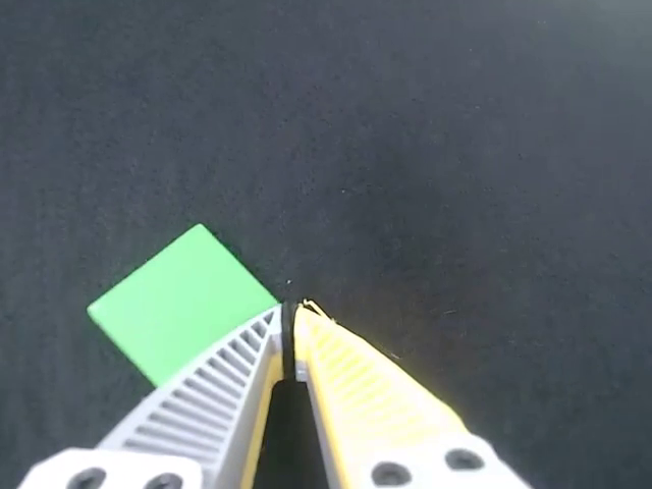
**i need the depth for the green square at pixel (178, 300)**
around 5.1 in

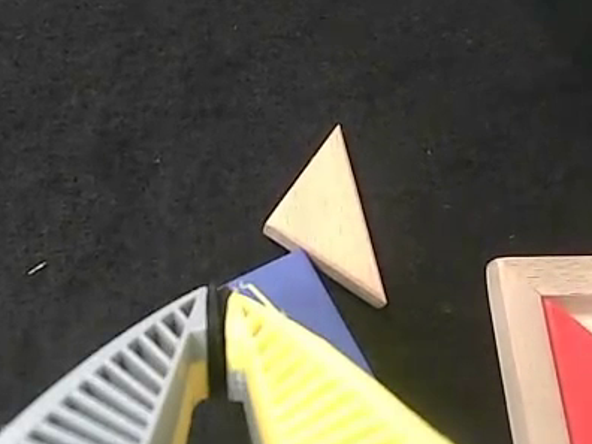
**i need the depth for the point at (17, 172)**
around 6.7 in

